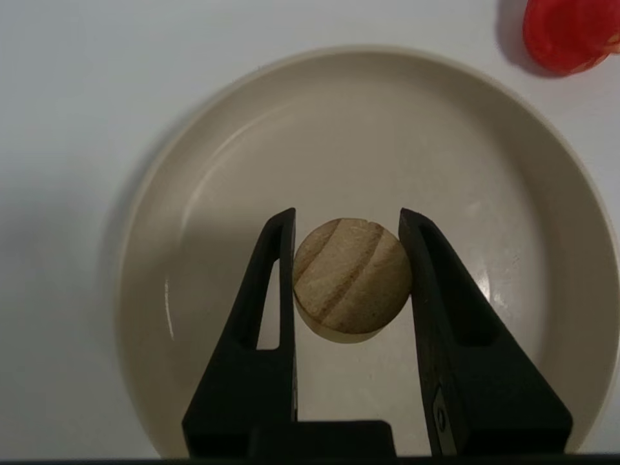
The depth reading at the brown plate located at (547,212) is 19.3 centimeters.
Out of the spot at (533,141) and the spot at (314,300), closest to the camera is the spot at (314,300).
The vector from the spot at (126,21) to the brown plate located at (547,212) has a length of 23.2 centimeters.
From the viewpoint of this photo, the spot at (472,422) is 6.3 centimeters away.
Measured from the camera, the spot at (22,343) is 19.8 centimeters away.
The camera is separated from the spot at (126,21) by 21.7 centimeters.
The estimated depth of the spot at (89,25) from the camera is 21.6 centimeters.
